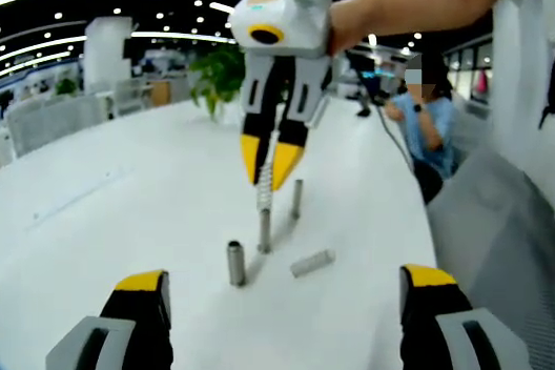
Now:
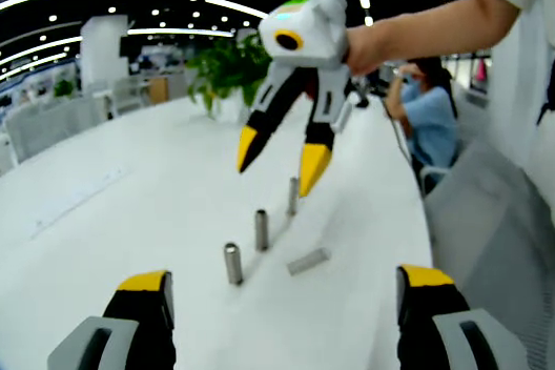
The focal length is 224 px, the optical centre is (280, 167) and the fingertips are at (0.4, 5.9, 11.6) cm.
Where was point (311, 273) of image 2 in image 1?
[315, 276]
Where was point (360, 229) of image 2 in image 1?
[364, 232]
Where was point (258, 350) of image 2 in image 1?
[260, 354]
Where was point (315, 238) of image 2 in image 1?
[320, 240]
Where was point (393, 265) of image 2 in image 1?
[397, 266]
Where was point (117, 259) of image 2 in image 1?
[114, 257]
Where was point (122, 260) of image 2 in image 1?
[119, 258]
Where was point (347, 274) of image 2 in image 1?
[350, 277]
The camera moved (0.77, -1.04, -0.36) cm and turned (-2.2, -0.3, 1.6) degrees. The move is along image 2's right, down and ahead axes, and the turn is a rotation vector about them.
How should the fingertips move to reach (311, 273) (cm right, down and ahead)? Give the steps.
Same point in image 1: (315, 276)
Lens distortion: too large to triangulate
Depth by eye ≈ 23.1 cm
Right of the camera ≈ 3.5 cm
Down from the camera ≈ 12.0 cm
Offset = (right, down, depth) - fingertips = (3.5, 12.0, 23.1) - (0.4, 5.9, 11.6) = (3.1, 6.1, 11.5) cm
Between the fingers? no
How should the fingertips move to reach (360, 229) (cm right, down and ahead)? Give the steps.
Same point in image 1: (364, 232)
Lens distortion: small
Corrected for the turn = (364, 232) rotated by (2.2, 0.3, -1.6) degrees = (366, 221)
Parallax in y = 221 - 229 = -8 px, too small to triangulate
Depth by eye ≈ 29.7 cm
Right of the camera ≈ 11.3 cm
Down from the camera ≈ 8.8 cm
Offset = (right, down, depth) - fingertips = (11.3, 8.8, 29.7) - (0.4, 5.9, 11.6) = (10.9, 2.9, 18.1) cm
Between the fingers? no
